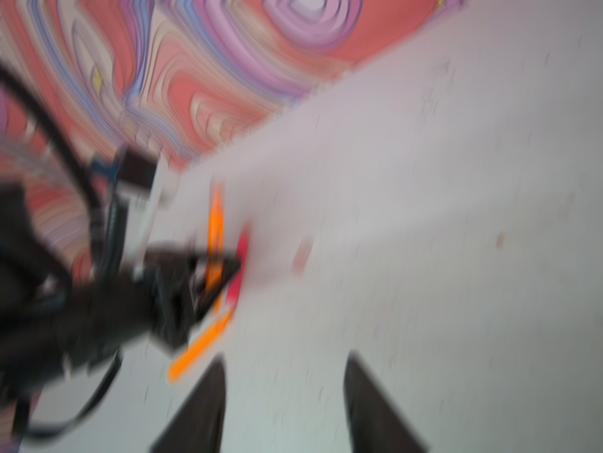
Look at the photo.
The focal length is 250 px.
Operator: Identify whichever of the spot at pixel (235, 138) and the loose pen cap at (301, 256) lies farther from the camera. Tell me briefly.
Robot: The spot at pixel (235, 138) is the farther one.
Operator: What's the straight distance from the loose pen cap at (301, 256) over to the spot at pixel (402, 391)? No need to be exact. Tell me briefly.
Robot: 17 centimetres
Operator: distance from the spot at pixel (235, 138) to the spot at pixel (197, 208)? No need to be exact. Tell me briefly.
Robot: Around 18 centimetres, point to point.
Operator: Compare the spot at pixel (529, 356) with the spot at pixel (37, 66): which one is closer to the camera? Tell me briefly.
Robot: Pretty sure it's the spot at pixel (529, 356).
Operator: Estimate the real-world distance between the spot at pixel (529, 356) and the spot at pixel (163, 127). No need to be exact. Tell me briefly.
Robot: The distance is about 71 centimetres.
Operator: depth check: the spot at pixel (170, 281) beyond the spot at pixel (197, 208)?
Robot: Nope.
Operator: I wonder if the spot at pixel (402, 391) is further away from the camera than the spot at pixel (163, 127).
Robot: Nope.
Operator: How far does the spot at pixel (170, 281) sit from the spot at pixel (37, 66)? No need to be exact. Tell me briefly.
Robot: It comes to 61 centimetres.
